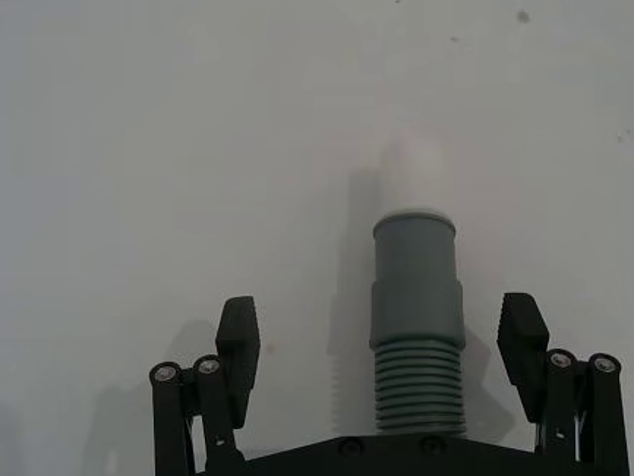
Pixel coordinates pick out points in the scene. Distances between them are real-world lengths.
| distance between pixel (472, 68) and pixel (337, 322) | 0.11 m |
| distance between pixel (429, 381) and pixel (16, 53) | 0.21 m |
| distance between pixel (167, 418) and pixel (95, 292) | 0.07 m |
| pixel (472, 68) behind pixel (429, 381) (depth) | 0.06 m |
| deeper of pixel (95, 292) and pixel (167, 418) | pixel (95, 292) |
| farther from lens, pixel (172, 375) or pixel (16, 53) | pixel (16, 53) |
